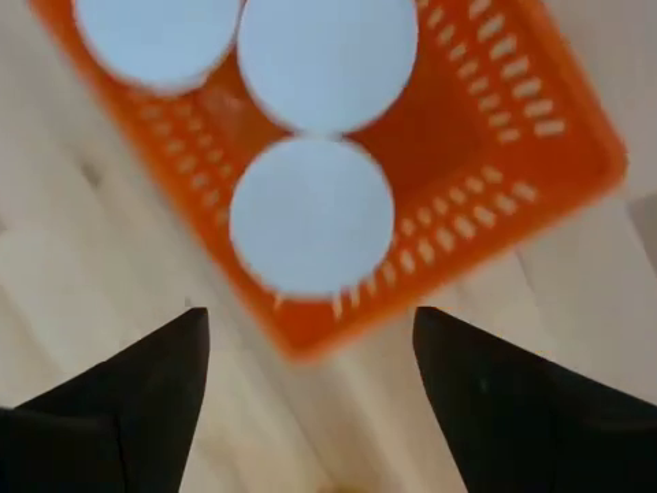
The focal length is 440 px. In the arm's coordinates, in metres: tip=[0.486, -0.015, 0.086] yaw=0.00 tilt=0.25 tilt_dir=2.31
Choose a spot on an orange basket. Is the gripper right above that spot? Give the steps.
Orange basket: at (496, 145)
Spot straight below the gripper: (322, 307)
Offset right in the picture ≈ 0.061 m
Offset up in the picture ≈ 0.048 m
Picture right, in the arm's axes = (cos(yaw), sin(yaw)) = (cos(0.00), sin(0.00)) = (1.000, 0.000)
Picture up, in the arm's axes = (-sin(yaw), cos(yaw)) = (0.000, 1.000)
Move = offset right * picture right + offset up * picture up = 0.061 * (1.000, 0.000) + 0.048 * (0.000, 1.000) = (0.061, 0.048) m
Goal = tip + move = (0.486, -0.015) + (0.061, 0.048) = (0.547, 0.033) m
Distance to move = sqrt(0.061^2 + 0.048^2) = 0.078 m
Lined up (within 0.02 m)? 0.078 >= 0.02, so no
